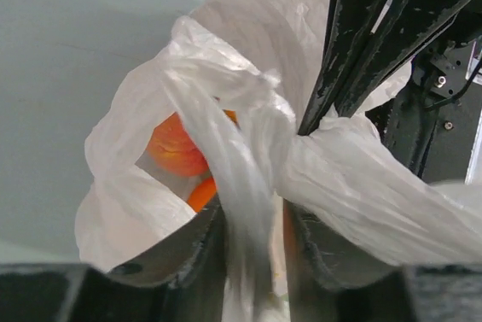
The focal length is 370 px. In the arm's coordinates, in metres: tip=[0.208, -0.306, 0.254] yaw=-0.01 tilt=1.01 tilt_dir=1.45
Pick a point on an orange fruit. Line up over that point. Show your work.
Orange fruit: at (197, 195)
Spot straight below the gripper: (255, 197)
Gap right in the image ≈ -0.021 m
Gap up in the image ≈ 0.004 m
Image right, in the arm's axes = (cos(yaw), sin(yaw)) = (cos(-0.01), sin(-0.01)) = (1.000, -0.010)
Image up, in the arm's axes = (-sin(yaw), cos(yaw)) = (0.010, 1.000)
Move = gap right · image right + gap up · image up = -0.021 · (1.000, -0.010) + 0.004 · (0.010, 1.000) = (-0.021, 0.004) m
New position = tip + move = (0.208, -0.306) + (-0.021, 0.004) = (0.187, -0.302) m
Length of the move = √((-0.021)² + 0.004²) = 0.021 m
Lined up already (within 0.02 m)? 0.021 ≥ 0.02, so no
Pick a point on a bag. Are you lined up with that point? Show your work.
Bag: at (205, 62)
Spot straight below the gripper: (255, 197)
Gap right in the image ≈ -0.021 m
Gap up in the image ≈ 0.048 m
Image right, in the arm's axes = (cos(yaw), sin(yaw)) = (cos(-0.01), sin(-0.01)) = (1.000, -0.010)
Image up, in the arm's axes = (-sin(yaw), cos(yaw)) = (0.010, 1.000)
Move = gap right · image right + gap up · image up = -0.021 · (1.000, -0.010) + 0.048 · (0.010, 1.000) = (-0.021, 0.048) m
New position = tip + move = (0.208, -0.306) + (-0.021, 0.048) = (0.187, -0.258) m
Length of the move = √((-0.021)² + 0.048²) = 0.052 m
Lined up (within 0.02 m)? 0.052 ≥ 0.02, so no
